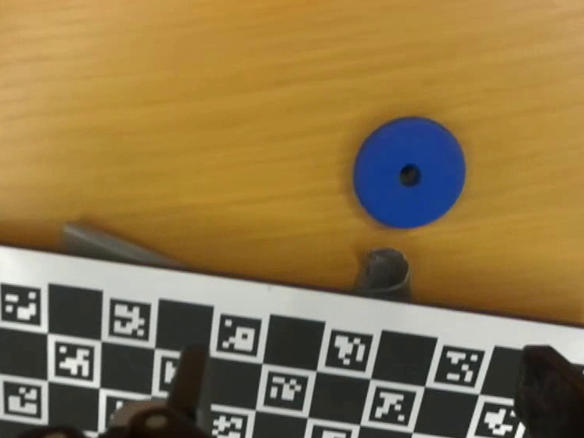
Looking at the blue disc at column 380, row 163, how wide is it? I'd estimate 38 millimeters.
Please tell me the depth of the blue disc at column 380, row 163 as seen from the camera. 199 millimeters, roughly.
